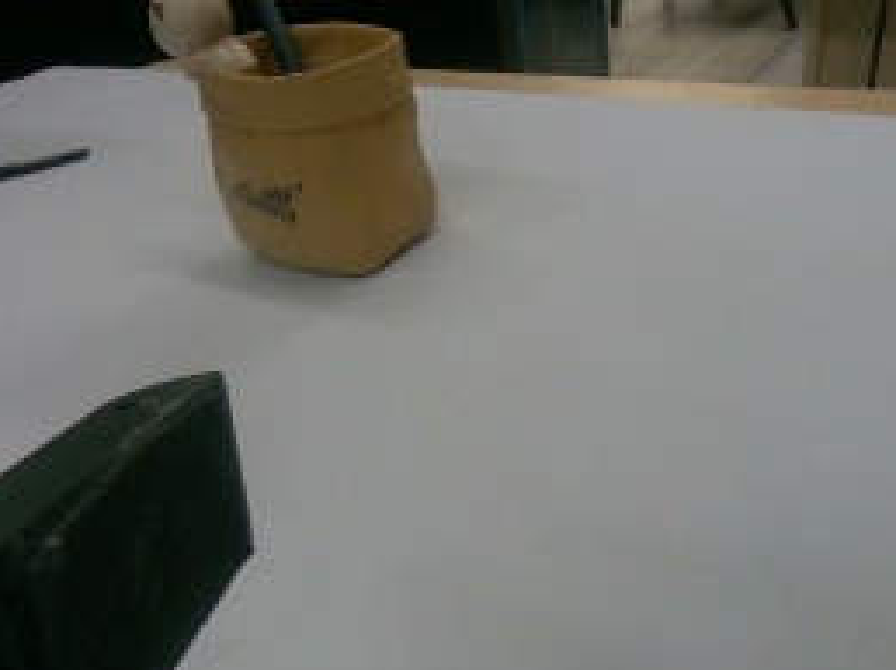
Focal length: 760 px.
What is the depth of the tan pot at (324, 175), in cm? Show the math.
Actual size ~ 8.0 cm
Edges: (215, 173), (419, 132)
Size in the image = sqrt((419 - 215)**2 + (173 - 132)**2) = 208 px
Distance = focal length * actual size / size in the image = 760 * 8.0 / 208 = 29.2 cm
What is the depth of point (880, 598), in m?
0.160
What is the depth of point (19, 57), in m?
1.194
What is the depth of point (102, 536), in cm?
6.3
